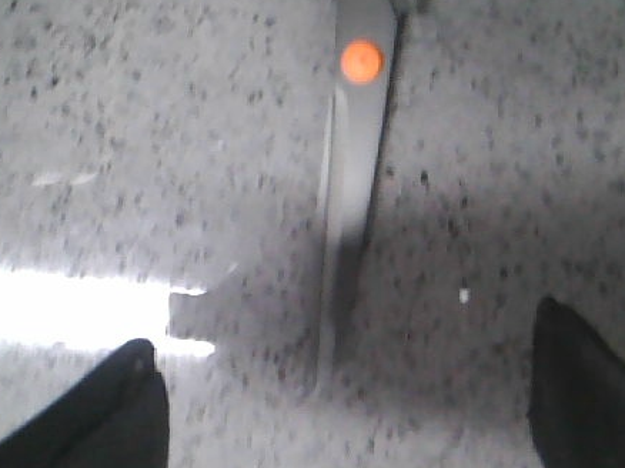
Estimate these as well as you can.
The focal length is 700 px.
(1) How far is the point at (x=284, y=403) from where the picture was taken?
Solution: Looks like 185 millimeters.
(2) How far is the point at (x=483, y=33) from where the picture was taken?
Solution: Looks like 175 millimeters.
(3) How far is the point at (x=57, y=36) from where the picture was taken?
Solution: Looks like 179 millimeters.
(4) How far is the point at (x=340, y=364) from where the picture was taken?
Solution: Looks like 183 millimeters.
